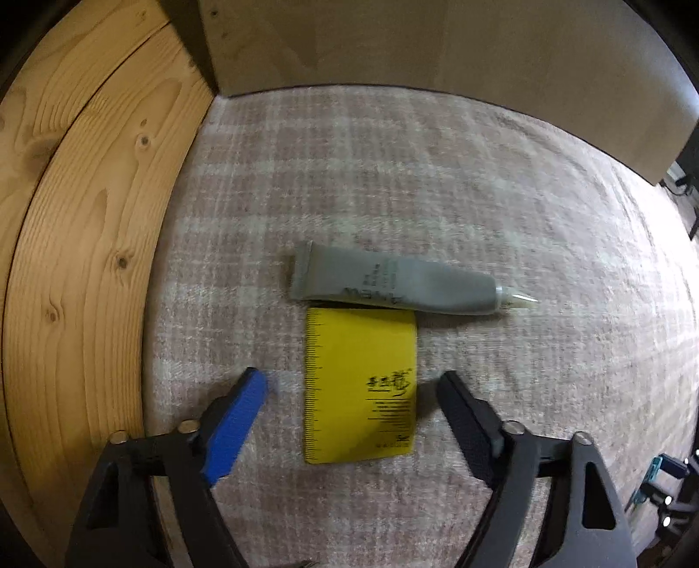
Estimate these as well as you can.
### check: width of the thin yellow card < 30 millimeters? Write 1 for yes and 0 for no.
0

